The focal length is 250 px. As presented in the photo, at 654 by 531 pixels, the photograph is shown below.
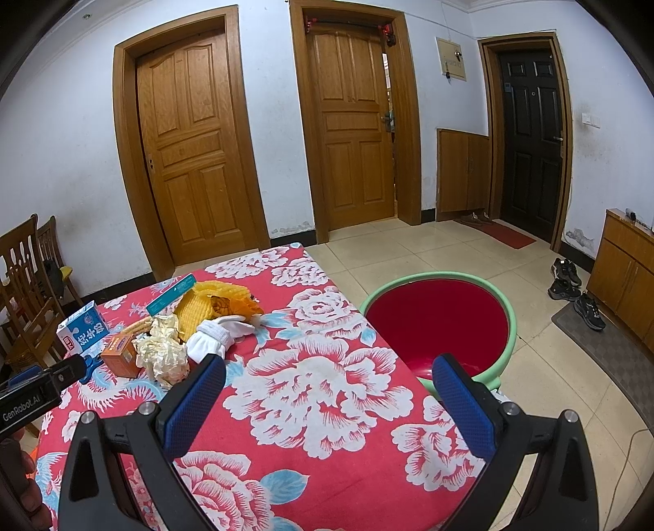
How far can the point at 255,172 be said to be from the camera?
61.16 inches

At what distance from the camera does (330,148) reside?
1825 mm

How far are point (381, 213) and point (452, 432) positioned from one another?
2.312 m

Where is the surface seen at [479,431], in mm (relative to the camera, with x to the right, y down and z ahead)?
(50, 48, 61)

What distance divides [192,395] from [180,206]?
6.875 feet

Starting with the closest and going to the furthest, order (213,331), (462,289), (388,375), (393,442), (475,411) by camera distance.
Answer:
(475,411) < (393,442) < (388,375) < (213,331) < (462,289)

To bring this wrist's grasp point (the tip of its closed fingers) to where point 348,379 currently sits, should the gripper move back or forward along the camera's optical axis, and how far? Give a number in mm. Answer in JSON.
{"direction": "forward", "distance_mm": 109}

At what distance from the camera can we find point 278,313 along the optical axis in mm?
346

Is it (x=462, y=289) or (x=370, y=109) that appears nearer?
(x=462, y=289)

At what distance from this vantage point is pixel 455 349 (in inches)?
18.25

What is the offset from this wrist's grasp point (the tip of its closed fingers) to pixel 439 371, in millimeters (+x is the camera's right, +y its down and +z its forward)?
(49, 3, -28)

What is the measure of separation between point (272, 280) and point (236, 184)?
5.276ft

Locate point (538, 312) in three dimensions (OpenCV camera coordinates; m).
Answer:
(1.120, 0.150, 0.986)

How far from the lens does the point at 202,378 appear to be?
0.086 metres

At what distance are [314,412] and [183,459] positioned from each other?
140 millimetres

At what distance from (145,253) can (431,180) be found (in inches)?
96.84

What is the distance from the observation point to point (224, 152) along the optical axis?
1.584 metres

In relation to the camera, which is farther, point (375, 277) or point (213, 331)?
point (375, 277)

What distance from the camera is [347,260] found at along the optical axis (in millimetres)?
1676

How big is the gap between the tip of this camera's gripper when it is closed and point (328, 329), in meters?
0.179

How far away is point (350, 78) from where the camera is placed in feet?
5.124

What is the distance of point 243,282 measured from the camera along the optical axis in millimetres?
436

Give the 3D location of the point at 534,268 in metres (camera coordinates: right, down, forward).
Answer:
(1.461, -0.107, 1.332)

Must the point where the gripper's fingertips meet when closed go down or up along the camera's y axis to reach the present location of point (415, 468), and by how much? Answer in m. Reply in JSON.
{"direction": "down", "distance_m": 0.107}

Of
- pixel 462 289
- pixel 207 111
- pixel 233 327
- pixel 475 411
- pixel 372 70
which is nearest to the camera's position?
pixel 475 411

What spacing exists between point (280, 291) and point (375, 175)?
80.19 inches
